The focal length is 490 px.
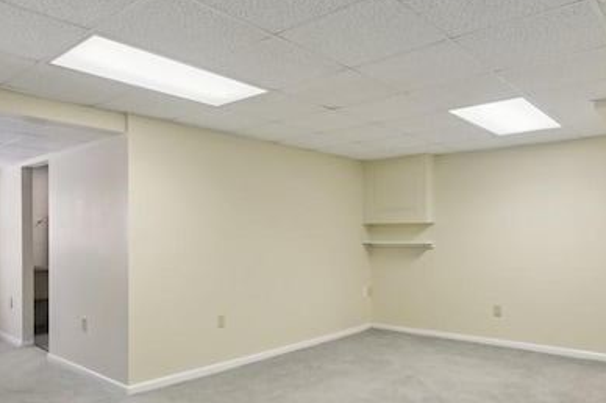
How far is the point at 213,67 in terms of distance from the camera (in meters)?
2.95

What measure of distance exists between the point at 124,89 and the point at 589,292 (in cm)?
464

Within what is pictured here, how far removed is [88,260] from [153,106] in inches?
64.1

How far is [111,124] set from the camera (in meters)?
3.97

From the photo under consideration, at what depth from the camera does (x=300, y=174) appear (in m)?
5.62

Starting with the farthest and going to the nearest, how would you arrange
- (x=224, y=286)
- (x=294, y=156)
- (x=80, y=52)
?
(x=294, y=156)
(x=224, y=286)
(x=80, y=52)

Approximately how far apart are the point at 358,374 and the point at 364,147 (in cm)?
247

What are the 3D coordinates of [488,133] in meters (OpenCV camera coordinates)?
(1.80, -0.65, 4.80)

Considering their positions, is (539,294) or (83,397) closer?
(83,397)

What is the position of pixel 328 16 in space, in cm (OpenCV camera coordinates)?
(12, -83, 228)

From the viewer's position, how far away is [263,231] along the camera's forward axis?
16.8 feet

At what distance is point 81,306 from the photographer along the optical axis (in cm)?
452

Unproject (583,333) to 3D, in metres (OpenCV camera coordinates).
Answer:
(2.84, 1.34, 4.83)

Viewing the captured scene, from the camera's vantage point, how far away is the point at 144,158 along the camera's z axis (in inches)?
163

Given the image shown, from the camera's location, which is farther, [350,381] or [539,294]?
[539,294]

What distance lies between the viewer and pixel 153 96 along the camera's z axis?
11.7 feet

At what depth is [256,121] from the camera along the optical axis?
428 centimetres

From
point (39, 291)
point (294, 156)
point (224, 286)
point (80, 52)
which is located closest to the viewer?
point (80, 52)

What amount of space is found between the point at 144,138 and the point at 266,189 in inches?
56.9

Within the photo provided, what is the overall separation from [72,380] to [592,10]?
4.57m

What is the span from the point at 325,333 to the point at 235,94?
3282 mm

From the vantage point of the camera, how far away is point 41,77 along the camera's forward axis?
3.11m

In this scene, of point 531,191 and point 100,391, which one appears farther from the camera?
point 531,191
